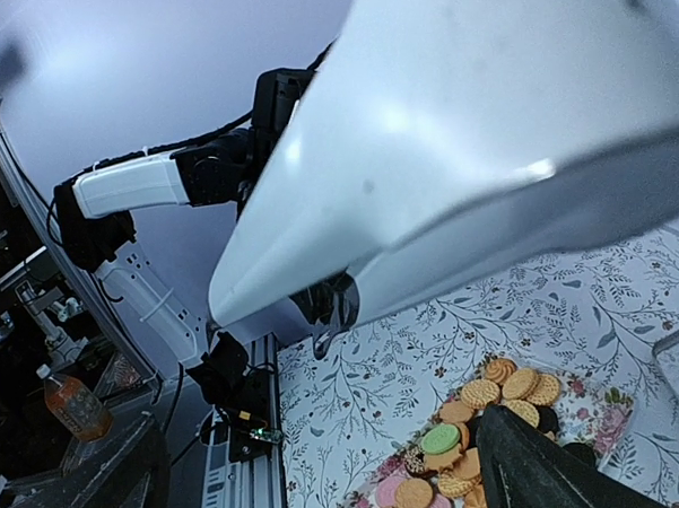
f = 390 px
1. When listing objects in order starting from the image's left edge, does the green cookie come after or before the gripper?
After
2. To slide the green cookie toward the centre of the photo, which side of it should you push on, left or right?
Right
